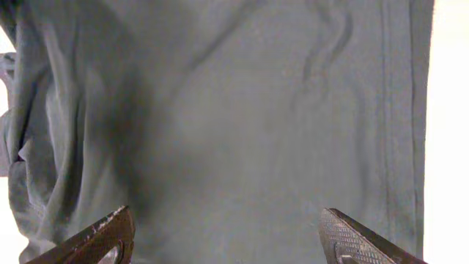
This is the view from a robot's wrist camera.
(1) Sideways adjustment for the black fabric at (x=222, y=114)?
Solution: left: 1.2cm
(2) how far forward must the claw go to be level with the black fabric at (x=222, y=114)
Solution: 16.9cm
